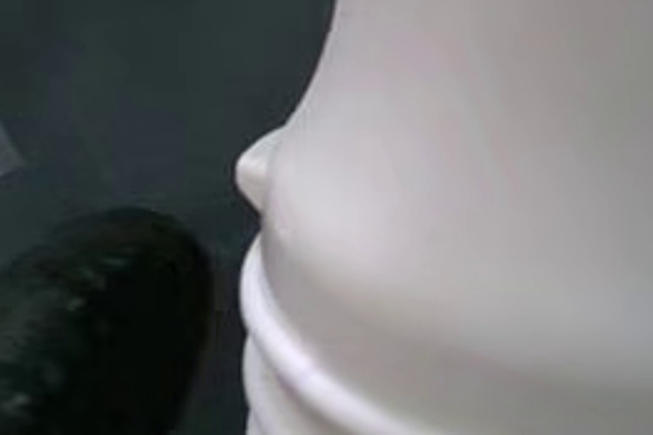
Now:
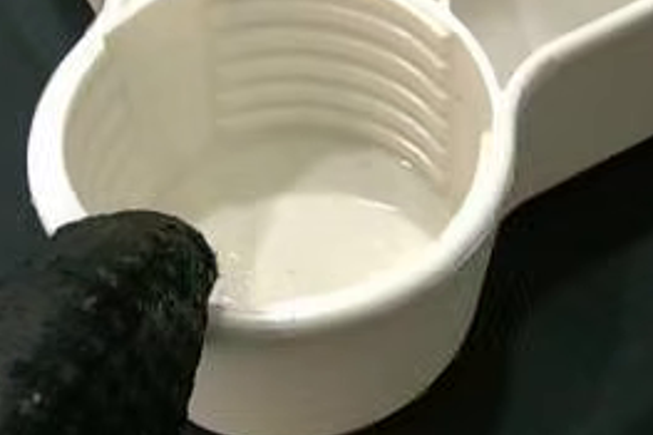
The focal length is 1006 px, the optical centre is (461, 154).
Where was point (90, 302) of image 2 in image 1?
on the gripper
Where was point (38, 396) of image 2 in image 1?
on the gripper
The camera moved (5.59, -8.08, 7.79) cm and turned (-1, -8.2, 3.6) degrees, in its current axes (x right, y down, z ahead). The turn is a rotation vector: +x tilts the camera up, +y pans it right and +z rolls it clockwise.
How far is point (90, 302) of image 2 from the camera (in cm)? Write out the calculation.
Same point in image 1: it moves with the camera, so can't triangulate
Depth ≈ 7.4 cm
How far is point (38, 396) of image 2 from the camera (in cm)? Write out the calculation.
Same point in image 1: it moves with the camera, so can't triangulate
Depth ≈ 6.5 cm
